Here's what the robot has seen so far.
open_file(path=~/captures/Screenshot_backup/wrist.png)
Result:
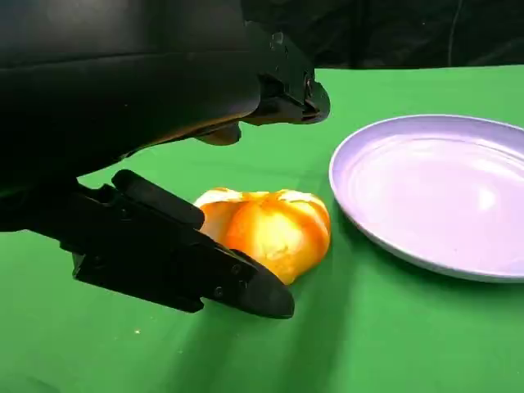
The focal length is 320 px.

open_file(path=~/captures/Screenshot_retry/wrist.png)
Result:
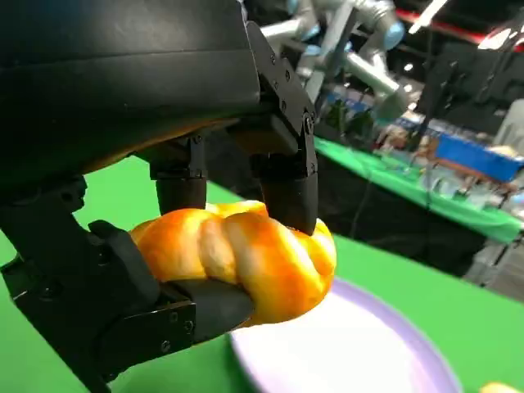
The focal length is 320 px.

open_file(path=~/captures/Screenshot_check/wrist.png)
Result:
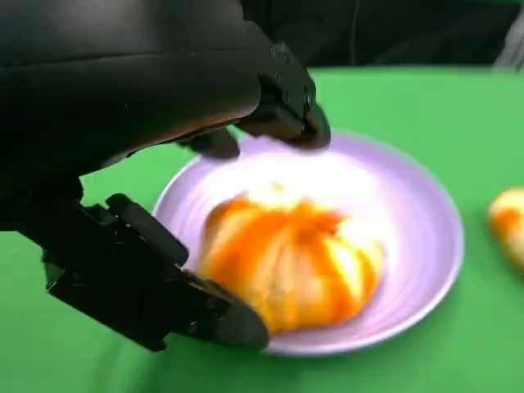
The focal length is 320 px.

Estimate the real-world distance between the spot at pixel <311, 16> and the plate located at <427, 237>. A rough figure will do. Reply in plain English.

Roughly 78 cm in a straight line.

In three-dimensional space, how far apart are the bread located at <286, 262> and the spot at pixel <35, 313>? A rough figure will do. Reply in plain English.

roughly 16 cm

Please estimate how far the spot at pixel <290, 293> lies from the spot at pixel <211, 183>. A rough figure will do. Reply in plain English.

That's roughly 13 cm.

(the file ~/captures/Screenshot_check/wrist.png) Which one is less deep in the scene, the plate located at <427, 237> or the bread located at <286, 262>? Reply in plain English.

The bread is nearer the lens.

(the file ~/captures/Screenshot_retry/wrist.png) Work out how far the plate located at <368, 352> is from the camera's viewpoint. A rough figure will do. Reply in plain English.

Close to 29 cm.

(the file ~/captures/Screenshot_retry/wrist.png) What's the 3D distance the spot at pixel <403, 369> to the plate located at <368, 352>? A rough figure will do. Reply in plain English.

Best guess: 3 cm.

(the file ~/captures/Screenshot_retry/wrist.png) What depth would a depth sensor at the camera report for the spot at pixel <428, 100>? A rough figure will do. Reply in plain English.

About 244 cm from the camera.

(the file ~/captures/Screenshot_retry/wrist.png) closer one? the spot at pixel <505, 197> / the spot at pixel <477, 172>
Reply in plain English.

Pretty sure it's the spot at pixel <477, 172>.

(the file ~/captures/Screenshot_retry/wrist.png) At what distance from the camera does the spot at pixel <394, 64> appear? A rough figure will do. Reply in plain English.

Roughly 429 cm from the viewpoint.

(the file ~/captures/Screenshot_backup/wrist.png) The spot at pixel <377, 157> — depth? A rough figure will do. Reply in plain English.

Roughly 31 cm from the viewpoint.

